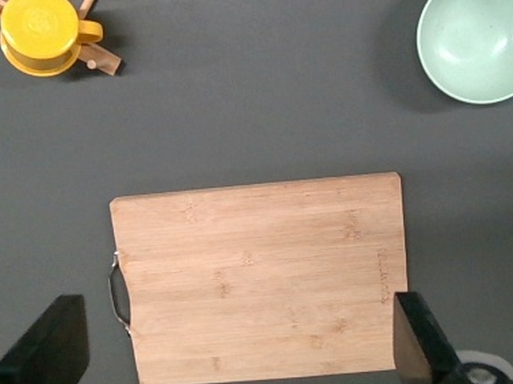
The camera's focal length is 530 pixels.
Real-world size check: the wooden cutting board at (260,281) or the mint-green bowl at (485,27), which is smaller?
a: the wooden cutting board
b: the mint-green bowl

b

Looking from the wooden cutting board at (260,281) in the image, is the yellow cup at (43,34) up or down?
a: down
b: up

b

Moving the mint-green bowl at (485,27) toward the wooden cutting board at (260,281): up or down, as seen in the picture?
a: up
b: down

b

In the photo, does the mint-green bowl at (485,27) lie right or left of the wooden cutting board at (260,281)?
a: left
b: right

b

In the photo, does the wooden cutting board at (260,281) lie right or left of the yellow cup at (43,34)?
a: right
b: left

a

